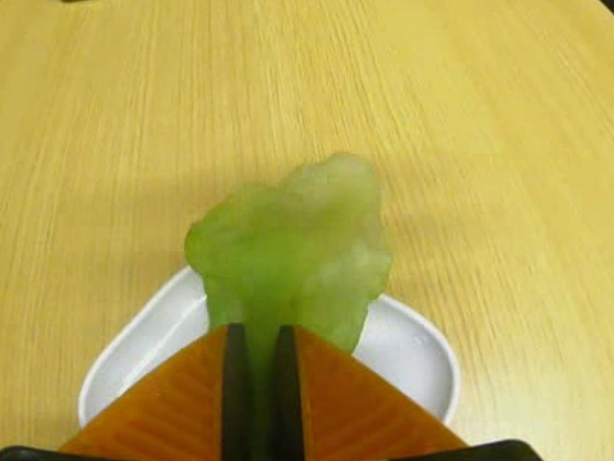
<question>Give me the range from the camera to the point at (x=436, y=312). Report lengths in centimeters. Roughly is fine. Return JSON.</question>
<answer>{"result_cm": 22}</answer>
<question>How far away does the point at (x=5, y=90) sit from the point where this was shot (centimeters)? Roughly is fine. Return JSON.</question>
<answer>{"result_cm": 33}</answer>
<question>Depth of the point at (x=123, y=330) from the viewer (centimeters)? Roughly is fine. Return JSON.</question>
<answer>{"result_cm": 21}</answer>
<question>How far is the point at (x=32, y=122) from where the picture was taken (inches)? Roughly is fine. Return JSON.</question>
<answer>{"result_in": 12}</answer>
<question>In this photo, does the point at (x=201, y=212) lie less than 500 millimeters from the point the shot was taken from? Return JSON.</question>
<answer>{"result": true}</answer>
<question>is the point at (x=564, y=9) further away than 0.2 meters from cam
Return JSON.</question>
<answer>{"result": true}</answer>
